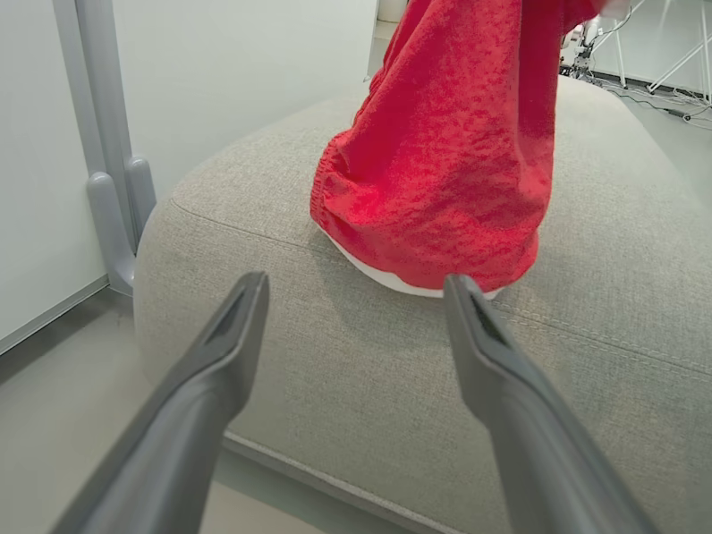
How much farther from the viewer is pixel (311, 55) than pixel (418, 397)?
71.6 cm

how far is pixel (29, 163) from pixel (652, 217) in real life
64.7 cm

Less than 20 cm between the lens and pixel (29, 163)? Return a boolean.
false

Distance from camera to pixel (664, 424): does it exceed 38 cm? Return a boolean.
false

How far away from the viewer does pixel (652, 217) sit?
37.6 cm

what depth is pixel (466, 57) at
21.3 cm

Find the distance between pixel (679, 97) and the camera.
319.3 cm

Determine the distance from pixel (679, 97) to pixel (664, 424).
390.2 cm

